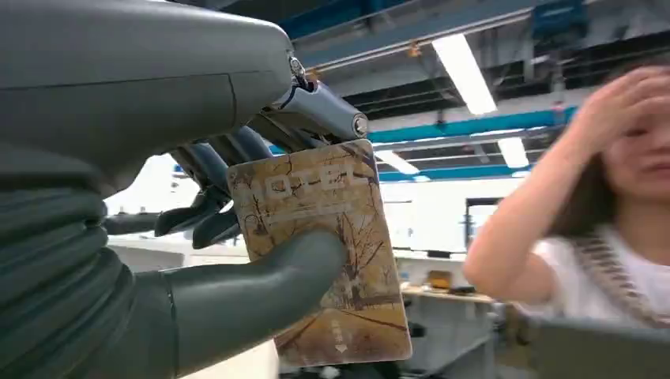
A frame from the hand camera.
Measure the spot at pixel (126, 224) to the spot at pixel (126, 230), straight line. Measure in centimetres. Looks like 1.4 cm.
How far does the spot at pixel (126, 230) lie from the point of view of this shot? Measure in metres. Maybe 0.801 m.
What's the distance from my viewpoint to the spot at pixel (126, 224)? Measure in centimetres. Roughly 80.5 cm from the viewpoint.
